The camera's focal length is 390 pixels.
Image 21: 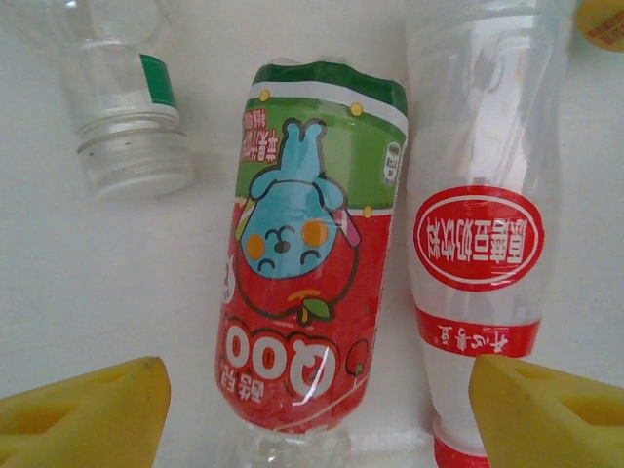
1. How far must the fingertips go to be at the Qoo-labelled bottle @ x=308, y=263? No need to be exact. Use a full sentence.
The gap between the jaw tips and the Qoo-labelled bottle @ x=308, y=263 is about 0.04 m.
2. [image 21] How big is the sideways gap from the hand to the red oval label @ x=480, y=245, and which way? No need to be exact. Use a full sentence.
Seen from the wrist camera, the red oval label @ x=480, y=245 is offset from the fingertips by 0.06 m to the right.
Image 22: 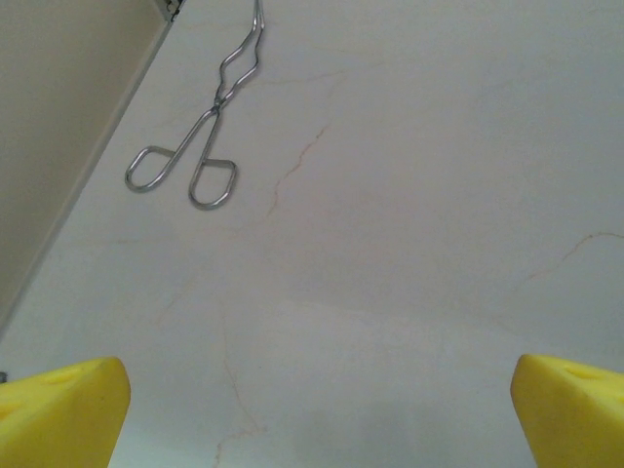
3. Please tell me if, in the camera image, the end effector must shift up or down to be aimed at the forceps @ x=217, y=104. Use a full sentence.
To be aimed dead at the forceps @ x=217, y=104, I should move in my camera view up.
